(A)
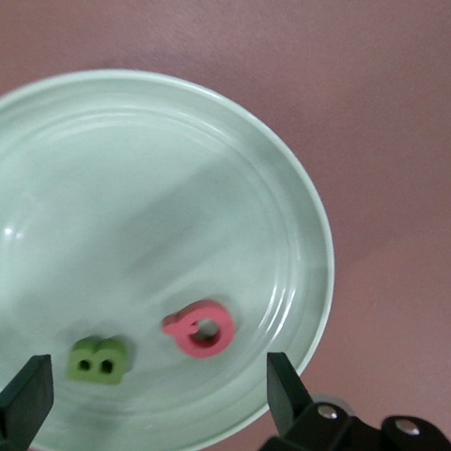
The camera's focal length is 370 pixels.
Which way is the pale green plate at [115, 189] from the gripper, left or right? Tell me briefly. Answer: Should be left.
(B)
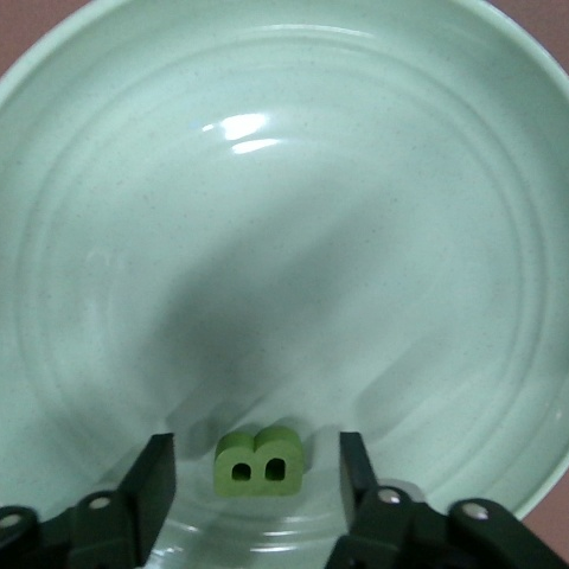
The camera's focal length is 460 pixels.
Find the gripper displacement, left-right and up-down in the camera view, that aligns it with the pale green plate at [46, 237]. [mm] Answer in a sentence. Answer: Move 58 mm to the left and 77 mm up.
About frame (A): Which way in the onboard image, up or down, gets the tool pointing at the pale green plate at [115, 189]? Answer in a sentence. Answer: It's up.
